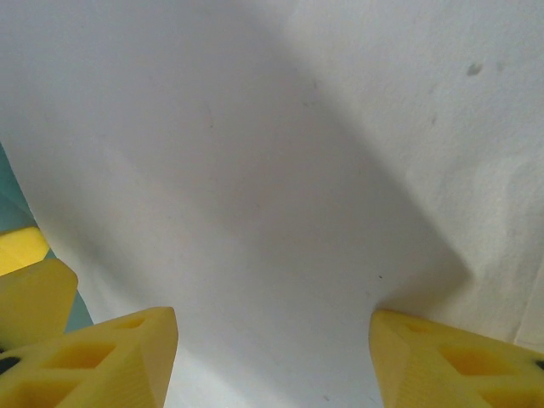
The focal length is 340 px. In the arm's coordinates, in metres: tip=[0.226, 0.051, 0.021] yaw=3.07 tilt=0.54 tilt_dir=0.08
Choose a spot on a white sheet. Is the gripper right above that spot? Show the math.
White sheet: at (250, 165)
Spot straight below the gripper: (294, 296)
Error right in the picture ≈ -0.014 m
Error up in the picture ≈ 0.040 m
Picture right, in the arm's axes = (cos(yaw), sin(yaw)) = (cos(3.07), sin(3.07)) = (-0.997, 0.072)
Picture up, in the arm's axes = (-sin(yaw), cos(yaw)) = (-0.072, -0.997)
Move = error right × picture right + error up × picture up = -0.014 × (-0.997, 0.072) + 0.040 × (-0.072, -0.997) = (0.011, -0.041) m
New position = tip + move = (0.226, 0.051) + (0.011, -0.041) = (0.237, 0.010) m
Distance to move = √(0.011² + (-0.041)²) = 0.042 m
Lined up (within 0.02 m)? 0.042 ≥ 0.02, so no
